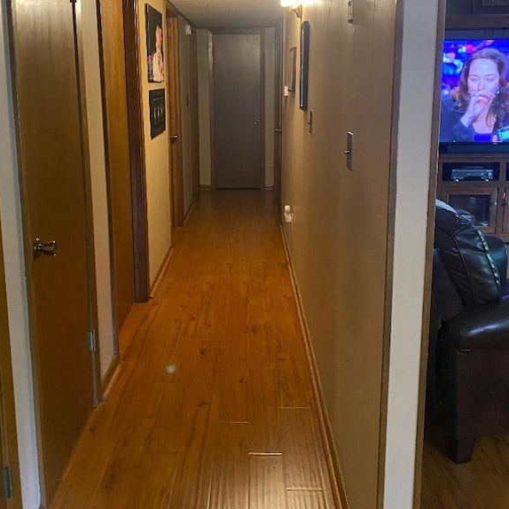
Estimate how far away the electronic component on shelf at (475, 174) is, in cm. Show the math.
Opposite edges: (451, 173), (494, 174)
True span ≈ 37.9 cm
Span in the image = sqrt((494 - 451)^2 + (174 - 173)^2) = 43 px
Focal length ≈ 560 px
Depth = focal length * true span / span in the image = 560 * 37.9 / 43 = 493.6 cm
